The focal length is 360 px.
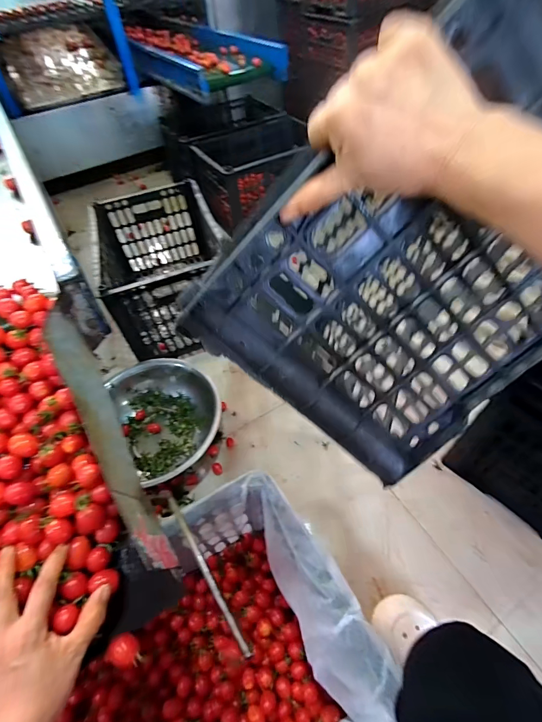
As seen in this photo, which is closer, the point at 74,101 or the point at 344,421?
the point at 344,421

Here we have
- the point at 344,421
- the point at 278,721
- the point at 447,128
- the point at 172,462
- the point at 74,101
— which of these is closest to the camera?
the point at 447,128

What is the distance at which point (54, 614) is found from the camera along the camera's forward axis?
1.114 ft

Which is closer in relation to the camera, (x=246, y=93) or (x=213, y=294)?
(x=213, y=294)

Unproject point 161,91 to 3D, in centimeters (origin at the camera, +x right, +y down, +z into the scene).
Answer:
(-46.2, -113.2, 149.6)

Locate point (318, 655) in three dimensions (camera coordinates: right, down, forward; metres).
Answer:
(0.060, 0.373, 0.451)

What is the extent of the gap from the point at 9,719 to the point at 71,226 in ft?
5.293

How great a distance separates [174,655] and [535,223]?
2.345ft

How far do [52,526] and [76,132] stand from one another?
1.629m

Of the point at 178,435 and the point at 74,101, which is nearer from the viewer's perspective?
the point at 178,435

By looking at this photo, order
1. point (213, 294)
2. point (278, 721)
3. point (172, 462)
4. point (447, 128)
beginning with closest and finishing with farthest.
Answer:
point (447, 128), point (213, 294), point (278, 721), point (172, 462)

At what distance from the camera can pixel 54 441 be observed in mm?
408

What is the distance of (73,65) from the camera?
1.556 metres

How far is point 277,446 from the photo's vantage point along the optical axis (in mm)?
848

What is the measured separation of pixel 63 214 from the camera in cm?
150.5

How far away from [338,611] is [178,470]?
41.8 centimetres

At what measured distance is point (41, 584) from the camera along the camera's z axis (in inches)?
13.57

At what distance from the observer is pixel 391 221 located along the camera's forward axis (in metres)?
0.281

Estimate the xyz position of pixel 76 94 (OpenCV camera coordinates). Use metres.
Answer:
(-0.789, -1.085, 1.449)

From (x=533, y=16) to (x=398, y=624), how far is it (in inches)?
28.98

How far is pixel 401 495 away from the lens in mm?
761

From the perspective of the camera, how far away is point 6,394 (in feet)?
1.371

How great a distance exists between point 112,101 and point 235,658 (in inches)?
70.90
